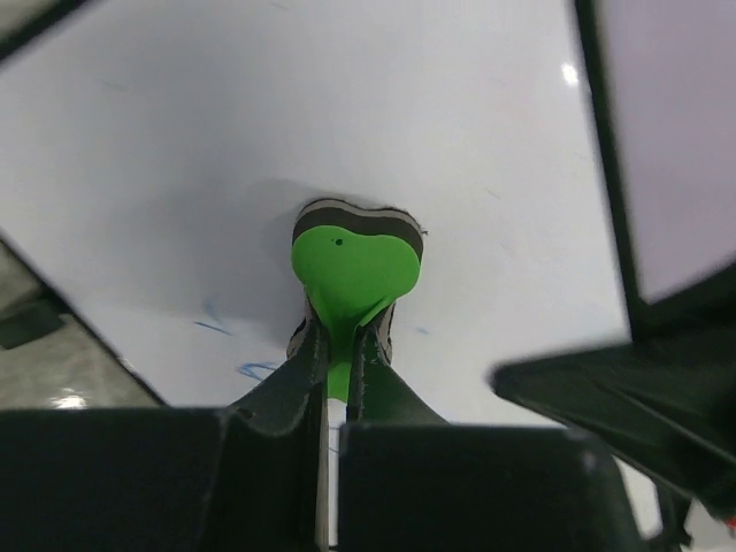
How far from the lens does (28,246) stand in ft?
0.549

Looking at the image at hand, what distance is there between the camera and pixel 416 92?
112 mm

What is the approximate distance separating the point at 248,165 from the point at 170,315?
0.261 ft

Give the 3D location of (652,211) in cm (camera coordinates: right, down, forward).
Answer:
(7.8, -1.8, 12.1)

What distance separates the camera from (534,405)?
164 mm

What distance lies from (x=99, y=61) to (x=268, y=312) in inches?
3.67

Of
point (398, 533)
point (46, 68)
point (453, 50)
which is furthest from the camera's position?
point (46, 68)

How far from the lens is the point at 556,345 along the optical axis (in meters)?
0.153

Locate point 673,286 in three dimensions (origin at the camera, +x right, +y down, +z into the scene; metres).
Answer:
(0.093, 0.002, 0.134)

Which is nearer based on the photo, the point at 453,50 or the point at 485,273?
the point at 453,50

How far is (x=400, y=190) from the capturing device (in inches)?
5.05

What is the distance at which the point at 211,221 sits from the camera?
14.7cm

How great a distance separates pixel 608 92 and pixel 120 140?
136mm

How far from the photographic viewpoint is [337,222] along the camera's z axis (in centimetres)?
12.2

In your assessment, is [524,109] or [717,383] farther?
[717,383]

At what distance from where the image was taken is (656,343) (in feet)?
0.466

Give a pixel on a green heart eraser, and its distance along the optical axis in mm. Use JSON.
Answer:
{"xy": [354, 267], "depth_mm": 126}

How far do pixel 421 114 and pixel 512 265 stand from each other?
0.052m
